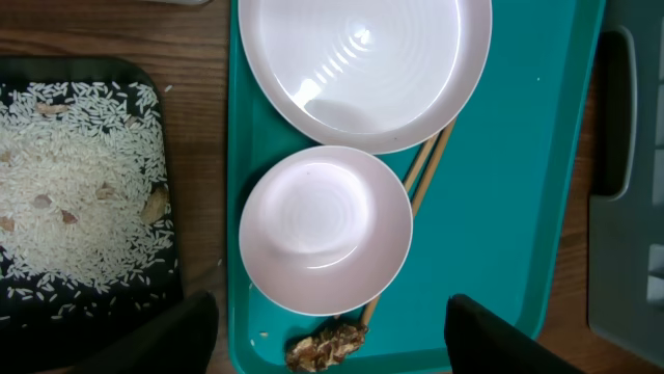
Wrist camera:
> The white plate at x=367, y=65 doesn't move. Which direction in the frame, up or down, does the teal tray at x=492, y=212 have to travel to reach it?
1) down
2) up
2
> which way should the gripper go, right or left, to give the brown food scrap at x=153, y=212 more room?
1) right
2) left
1
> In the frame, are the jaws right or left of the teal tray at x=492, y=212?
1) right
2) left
2
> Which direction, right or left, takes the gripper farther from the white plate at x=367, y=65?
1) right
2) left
2
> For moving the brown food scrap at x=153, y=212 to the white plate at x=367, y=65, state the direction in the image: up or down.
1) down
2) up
2
